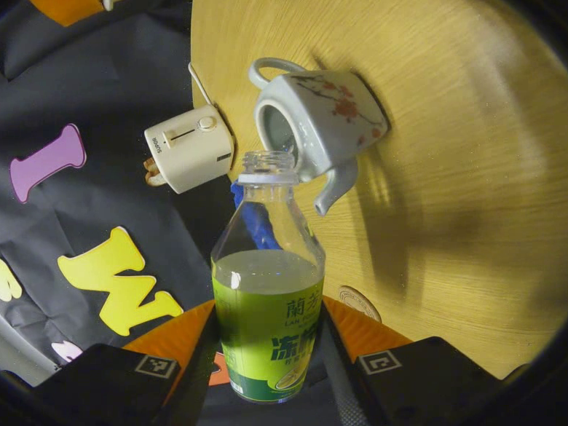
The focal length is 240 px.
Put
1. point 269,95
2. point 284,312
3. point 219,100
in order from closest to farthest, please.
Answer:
point 284,312 → point 269,95 → point 219,100

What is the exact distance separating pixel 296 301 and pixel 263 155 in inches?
3.00

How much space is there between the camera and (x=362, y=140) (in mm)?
122

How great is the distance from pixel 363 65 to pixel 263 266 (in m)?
0.154

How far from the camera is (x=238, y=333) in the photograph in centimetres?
10.0

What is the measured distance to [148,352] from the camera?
71 millimetres

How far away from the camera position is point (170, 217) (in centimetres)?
52.6

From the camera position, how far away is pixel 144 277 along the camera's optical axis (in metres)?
0.513

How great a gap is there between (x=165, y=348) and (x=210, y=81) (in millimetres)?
469

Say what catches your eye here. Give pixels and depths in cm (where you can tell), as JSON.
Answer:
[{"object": "coaster", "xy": [359, 301]}, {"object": "teapot", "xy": [320, 125], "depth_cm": 11.1}]

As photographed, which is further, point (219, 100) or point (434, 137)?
point (219, 100)

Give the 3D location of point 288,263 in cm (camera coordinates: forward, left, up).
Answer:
(10.0, -0.2, -2.5)

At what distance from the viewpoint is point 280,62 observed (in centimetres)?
13.2

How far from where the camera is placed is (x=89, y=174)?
1.450 ft

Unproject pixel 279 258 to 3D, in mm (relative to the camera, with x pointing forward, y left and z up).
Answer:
(100, 2, -23)

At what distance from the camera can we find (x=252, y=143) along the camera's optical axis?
36.2 centimetres

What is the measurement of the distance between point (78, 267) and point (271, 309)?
670 mm

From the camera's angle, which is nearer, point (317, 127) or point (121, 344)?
point (317, 127)
